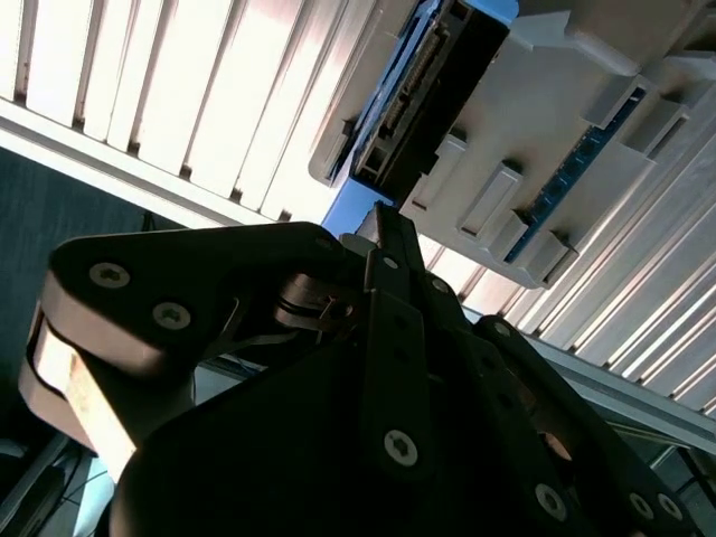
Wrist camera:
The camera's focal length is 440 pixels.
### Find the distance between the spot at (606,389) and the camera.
The depth of the spot at (606,389) is 0.418 m.

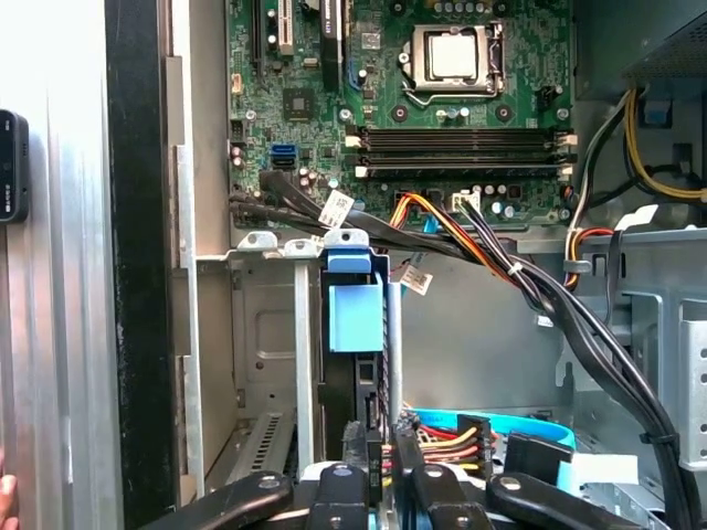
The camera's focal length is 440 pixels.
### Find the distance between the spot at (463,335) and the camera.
The depth of the spot at (463,335) is 0.335 m.

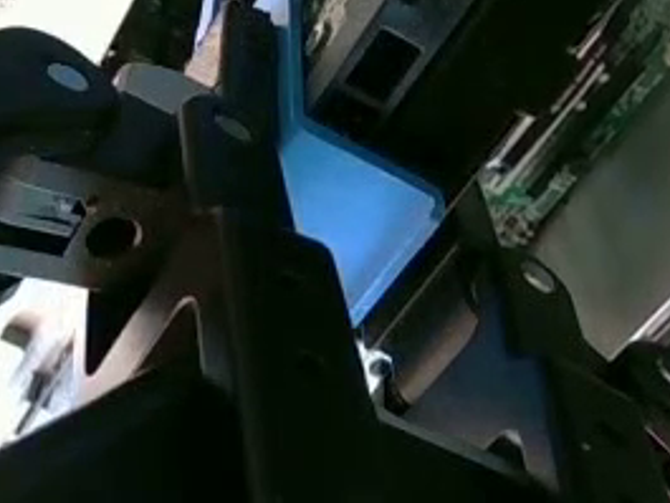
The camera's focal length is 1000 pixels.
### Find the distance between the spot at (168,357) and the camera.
The depth of the spot at (168,357) is 0.093 m.

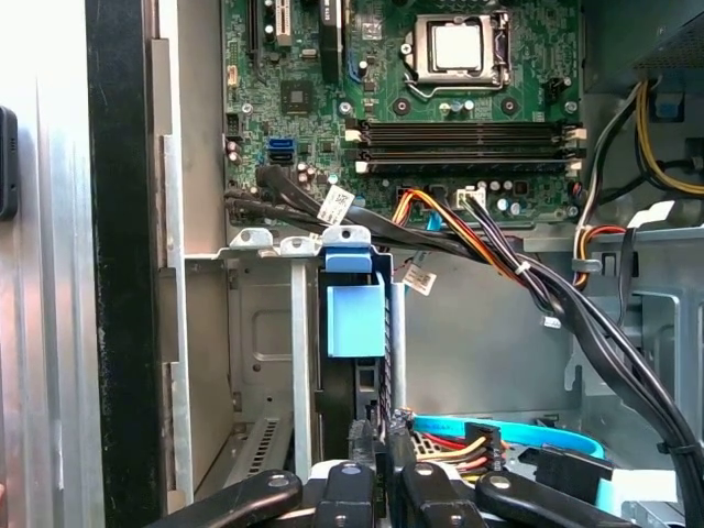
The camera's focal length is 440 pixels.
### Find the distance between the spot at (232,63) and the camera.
The depth of the spot at (232,63) is 0.290 m.

